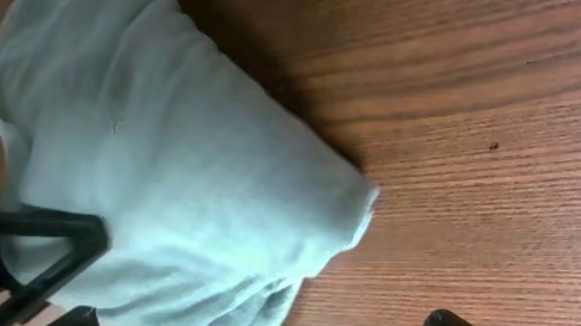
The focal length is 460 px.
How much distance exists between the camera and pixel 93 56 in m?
0.185

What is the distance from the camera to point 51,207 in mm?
192

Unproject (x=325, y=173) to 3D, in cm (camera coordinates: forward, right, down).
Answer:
(17.4, 1.3, 0.4)

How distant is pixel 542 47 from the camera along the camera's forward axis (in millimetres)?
152

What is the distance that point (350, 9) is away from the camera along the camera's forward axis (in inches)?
6.81

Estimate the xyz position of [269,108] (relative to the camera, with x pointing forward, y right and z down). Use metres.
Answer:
(0.178, -0.008, -0.021)

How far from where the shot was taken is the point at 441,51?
0.541 ft

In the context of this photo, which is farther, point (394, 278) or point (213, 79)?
point (394, 278)

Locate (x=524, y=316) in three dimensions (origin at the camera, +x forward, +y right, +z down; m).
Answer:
(0.180, 0.089, 0.059)

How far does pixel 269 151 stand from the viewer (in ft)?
0.566

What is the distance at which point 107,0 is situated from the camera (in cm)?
18.5

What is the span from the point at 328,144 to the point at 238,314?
0.097 m

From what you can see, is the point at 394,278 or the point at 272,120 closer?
the point at 272,120

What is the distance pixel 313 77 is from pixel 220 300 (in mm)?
111

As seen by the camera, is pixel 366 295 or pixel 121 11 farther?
pixel 366 295

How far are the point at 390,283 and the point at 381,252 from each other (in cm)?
1.5

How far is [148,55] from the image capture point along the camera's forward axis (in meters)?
0.178

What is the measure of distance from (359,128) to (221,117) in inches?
2.17

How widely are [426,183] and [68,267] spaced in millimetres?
148

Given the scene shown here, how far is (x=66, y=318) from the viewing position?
3.28 inches

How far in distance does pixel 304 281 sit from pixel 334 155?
0.070 meters
